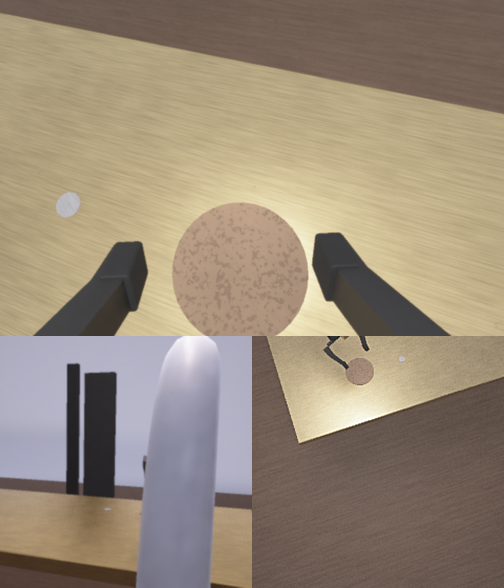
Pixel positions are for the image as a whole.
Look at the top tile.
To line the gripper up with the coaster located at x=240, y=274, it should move 0.01 m to the right and 0.07 m down.
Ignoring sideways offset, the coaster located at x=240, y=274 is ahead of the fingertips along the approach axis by 0.06 m.
